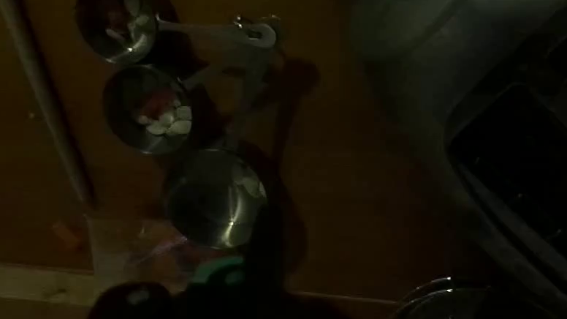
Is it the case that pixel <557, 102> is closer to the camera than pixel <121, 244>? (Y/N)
Y.
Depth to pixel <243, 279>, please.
11.6 centimetres.
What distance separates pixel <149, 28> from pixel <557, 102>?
28.9 centimetres.
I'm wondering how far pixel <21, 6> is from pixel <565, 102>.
40.1 centimetres.
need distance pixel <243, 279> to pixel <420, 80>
13.1 centimetres.
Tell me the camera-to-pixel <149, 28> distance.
39.5 centimetres.
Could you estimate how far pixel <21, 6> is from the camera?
43.4 centimetres.
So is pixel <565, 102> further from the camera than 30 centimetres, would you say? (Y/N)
N.
